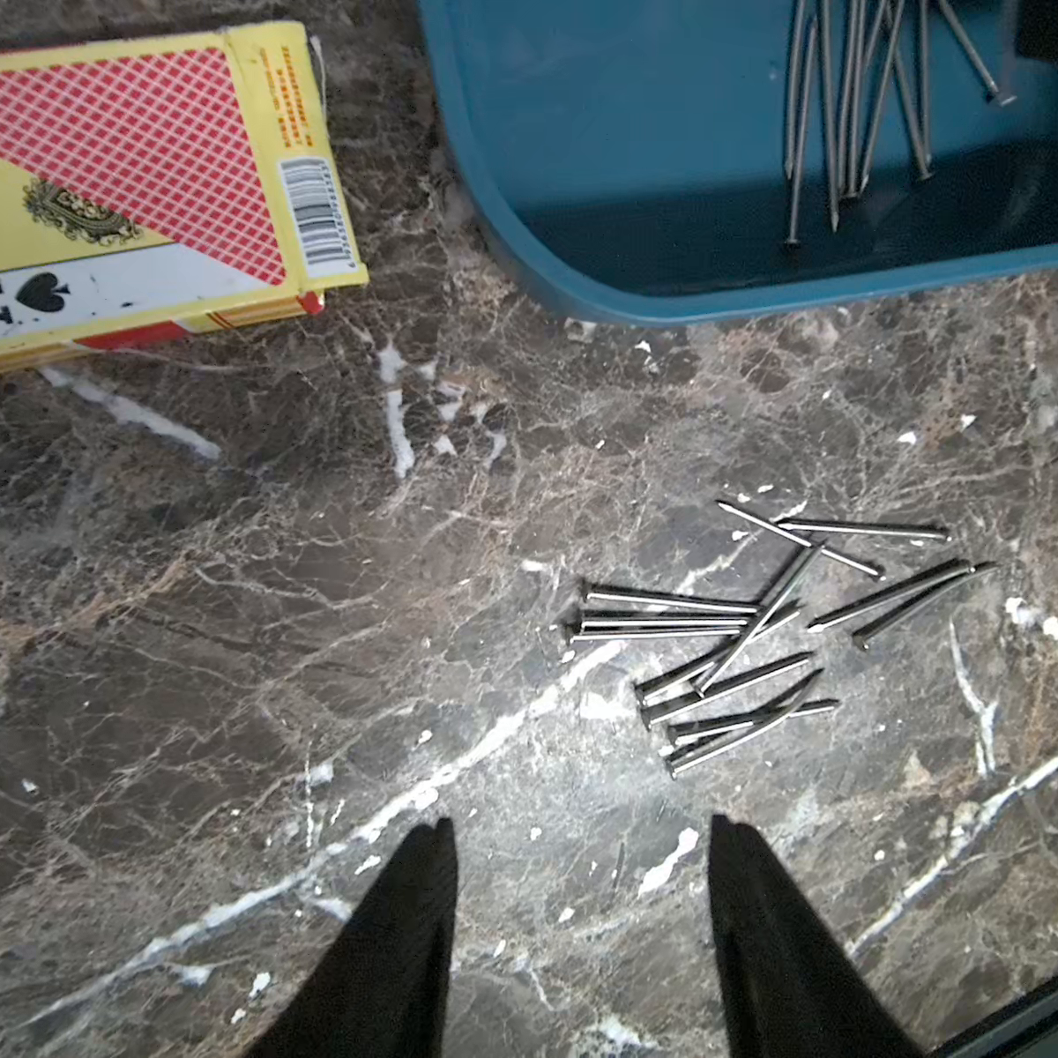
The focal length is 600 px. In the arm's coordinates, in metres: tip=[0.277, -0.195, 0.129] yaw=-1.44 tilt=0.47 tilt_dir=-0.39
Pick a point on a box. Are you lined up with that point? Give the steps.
Box: at (98, 192)
Spot straight below the gripper: (504, 648)
Gap right in the picture: about -0.105 m
Gap up in the picture: about 0.124 m
Picture right, in the arm's axes = (cos(yaw), sin(yaw)) = (cos(-1.44), sin(-1.44)) = (0.130, -0.991)
Picture up, in the arm's axes = (-sin(yaw), cos(yaw)) = (0.991, 0.130)
Move = gap right * picture right + gap up * picture up = -0.105 * (0.130, -0.991) + 0.124 * (0.991, 0.130) = (0.109, 0.120) m
Goal = tip + move = (0.277, -0.195) + (0.109, 0.120) = (0.386, -0.075) m
Length of the move = sqrt(0.109^2 + 0.120^2) = 0.162 m
Lined up (within 0.02 m)? 0.162 >= 0.02, so no
